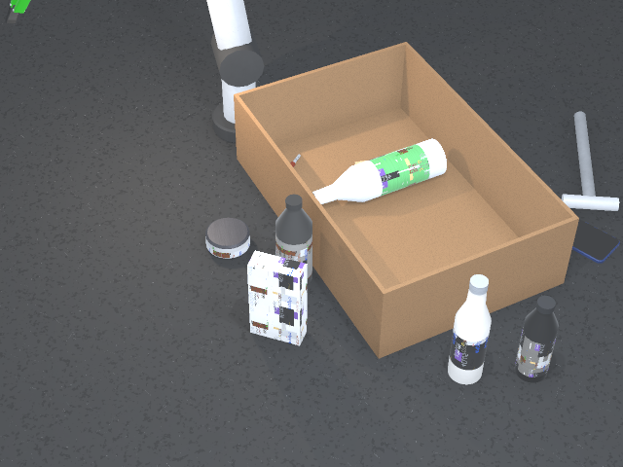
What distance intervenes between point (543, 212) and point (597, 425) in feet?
1.358

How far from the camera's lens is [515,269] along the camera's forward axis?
2008 millimetres

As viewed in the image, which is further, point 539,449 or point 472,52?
point 472,52

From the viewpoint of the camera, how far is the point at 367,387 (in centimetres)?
194.2

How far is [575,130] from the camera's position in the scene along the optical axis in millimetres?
2415

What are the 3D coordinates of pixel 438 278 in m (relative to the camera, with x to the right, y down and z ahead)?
(0.216, 0.077, 1.914)

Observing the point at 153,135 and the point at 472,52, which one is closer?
the point at 153,135

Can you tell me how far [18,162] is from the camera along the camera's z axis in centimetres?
235.1

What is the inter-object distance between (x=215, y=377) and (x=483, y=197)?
685mm

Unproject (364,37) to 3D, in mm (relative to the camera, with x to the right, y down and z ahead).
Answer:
(126, -466, 2678)

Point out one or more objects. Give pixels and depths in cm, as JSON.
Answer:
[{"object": "box", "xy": [277, 297], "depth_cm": 193.4}]

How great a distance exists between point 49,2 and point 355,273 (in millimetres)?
1267

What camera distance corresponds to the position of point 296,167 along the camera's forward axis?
234.1 centimetres

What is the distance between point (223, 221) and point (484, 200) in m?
0.529

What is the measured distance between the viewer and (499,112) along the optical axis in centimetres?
248.0

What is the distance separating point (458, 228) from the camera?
2217mm

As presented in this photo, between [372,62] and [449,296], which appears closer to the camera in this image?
[449,296]

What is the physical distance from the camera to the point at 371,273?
1900 mm
